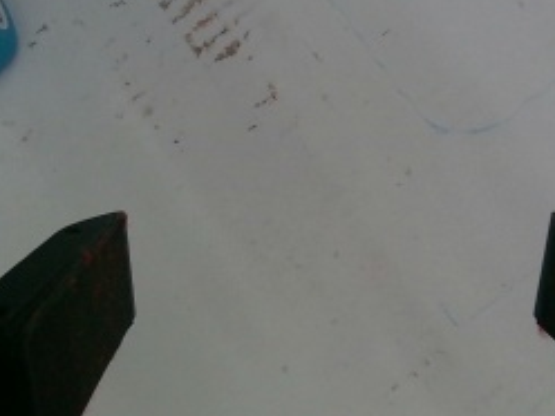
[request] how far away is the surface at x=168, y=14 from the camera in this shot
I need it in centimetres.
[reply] 26.4
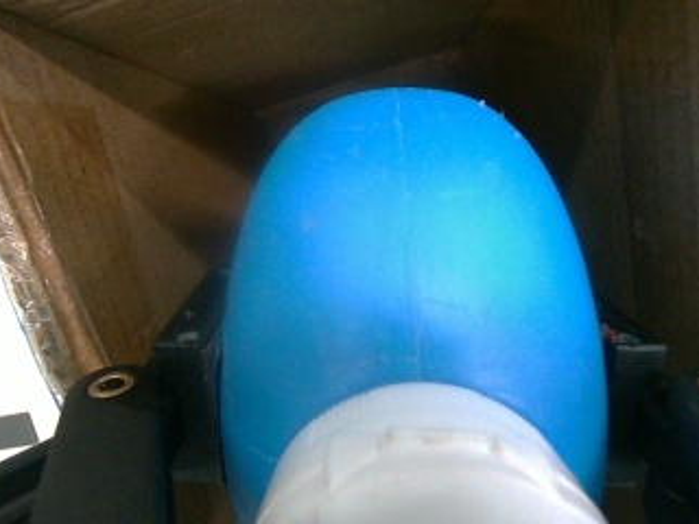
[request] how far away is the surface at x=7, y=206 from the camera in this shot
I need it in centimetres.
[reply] 6.6
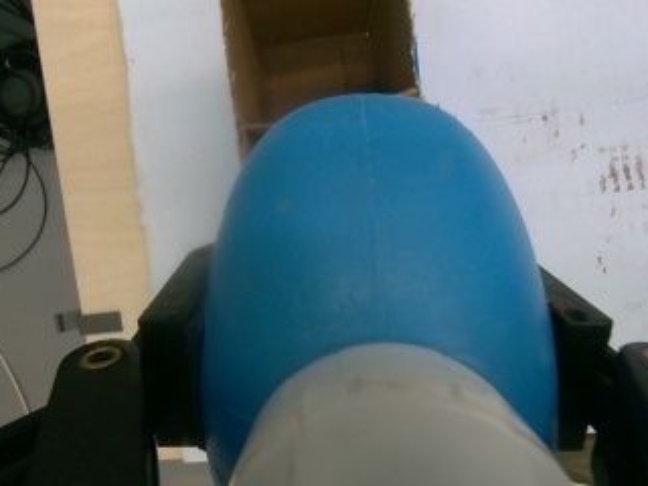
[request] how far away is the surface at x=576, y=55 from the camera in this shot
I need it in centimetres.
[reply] 38.7
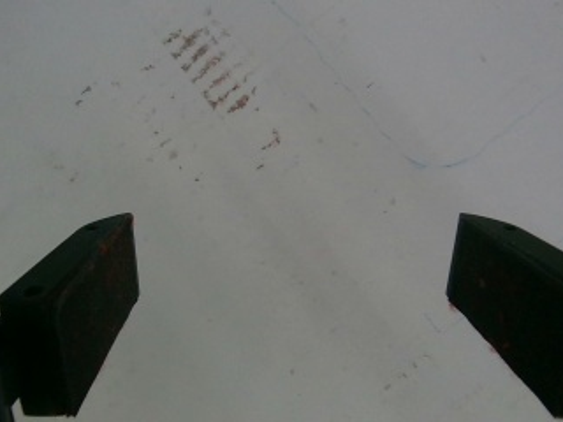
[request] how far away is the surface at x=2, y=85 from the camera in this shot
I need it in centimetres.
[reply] 24.6
